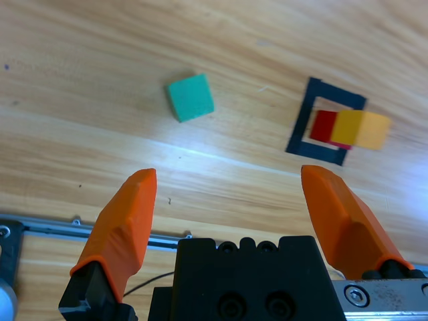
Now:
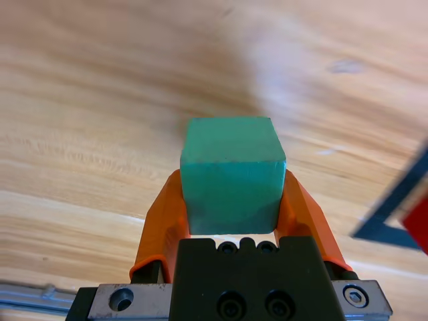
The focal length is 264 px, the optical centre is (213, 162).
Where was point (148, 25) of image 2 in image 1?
[170, 18]
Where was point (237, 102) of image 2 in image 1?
[213, 59]
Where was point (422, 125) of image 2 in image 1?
[302, 74]
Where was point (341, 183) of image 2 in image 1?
[272, 110]
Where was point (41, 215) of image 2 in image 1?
[86, 141]
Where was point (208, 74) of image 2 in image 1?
[199, 44]
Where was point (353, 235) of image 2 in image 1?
[286, 150]
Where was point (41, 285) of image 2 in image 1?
[67, 217]
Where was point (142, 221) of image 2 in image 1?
[156, 143]
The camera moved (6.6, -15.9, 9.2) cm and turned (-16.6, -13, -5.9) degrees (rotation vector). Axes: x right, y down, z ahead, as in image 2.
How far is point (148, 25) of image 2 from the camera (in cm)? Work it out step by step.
Match in image 1: (170, 18)
Lens distortion: small
Without the rotation = (170, 18) rotated by (16.6, 13, 5.9) degrees = (251, -104)
Parallax in y = -104 - 25 = -129 px
Pixels from centre = -104 - 162 = -266 px
Depth = (focal length · move down - pixels from centre · move ahead) / parallax = (264 · (-15.9) - (-266) · 9.2) / (-129) = (-4197.6 - (-2447.2)) / (-129) = -1750.4 / (-129) = 13.6 cm
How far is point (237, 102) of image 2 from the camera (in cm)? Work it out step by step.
Match in image 1: (213, 59)
Lens distortion: small
Without the rotation = (213, 59) rotated by (16.6, 13, 5.9) degrees = (298, -45)
Parallax in y = -45 - 102 = -147 px
Pixels from centre = -45 - 162 = -207 px
Depth = (focal length · move down - pixels from centre · move ahead) / parallax = (264 · (-15.9) - (-207) · 9.2) / (-147) = (-4197.6 - (-1904.4)) / (-147) = -2293.2 / (-147) = 15.6 cm
